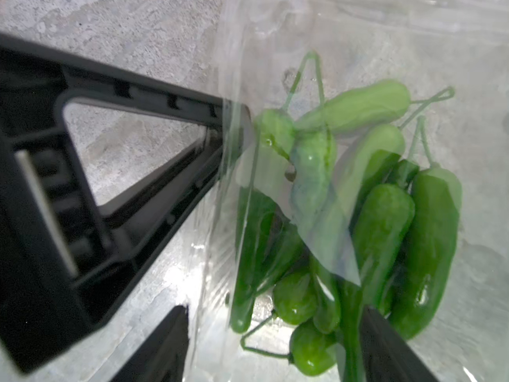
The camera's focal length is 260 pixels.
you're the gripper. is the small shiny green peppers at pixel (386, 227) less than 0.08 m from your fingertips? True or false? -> True
